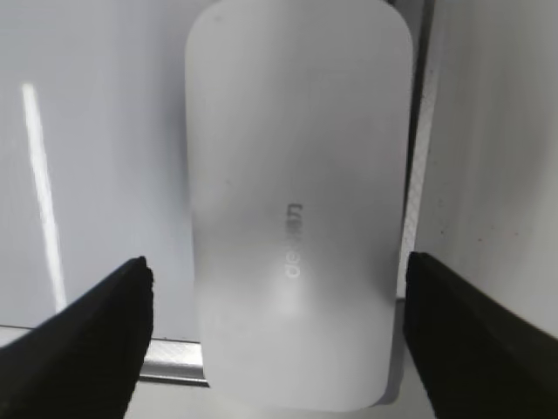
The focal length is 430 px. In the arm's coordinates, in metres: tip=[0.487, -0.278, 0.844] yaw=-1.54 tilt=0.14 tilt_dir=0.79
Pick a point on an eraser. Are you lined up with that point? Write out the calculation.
Eraser: at (296, 201)
Where the gripper would land: (279, 264)
Error right in the picture ≈ 0.005 m
Error up in the picture ≈ 0.020 m
Picture right, in the arm's axes = (cos(yaw), sin(yaw)) = (cos(-1.54), sin(-1.54)) = (0.031, -1.000)
Picture up, in the arm's axes = (-sin(yaw), cos(yaw)) = (1.000, 0.031)
Move = error right * picture right + error up * picture up = 0.005 * (0.031, -1.000) + 0.020 * (1.000, 0.031) = (0.020, -0.004) m
Goal = tip + move = (0.487, -0.278) + (0.020, -0.004) = (0.507, -0.282) m
Length of the move = sqrt(0.020^2 + (-0.004)^2) = 0.02040 m
Lined up (within 0.02 m)? 0.02040 >= 0.02, so no
